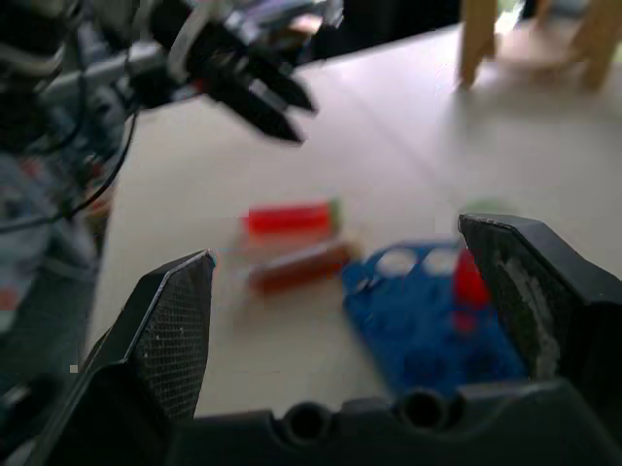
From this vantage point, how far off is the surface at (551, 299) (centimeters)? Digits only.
6.5
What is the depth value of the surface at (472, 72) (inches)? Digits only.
20.4
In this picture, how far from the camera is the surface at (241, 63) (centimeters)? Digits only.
30.2
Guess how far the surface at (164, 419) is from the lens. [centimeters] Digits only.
6.6
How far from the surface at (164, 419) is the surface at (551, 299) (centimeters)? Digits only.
7.0
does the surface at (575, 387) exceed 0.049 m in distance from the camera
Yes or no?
Yes
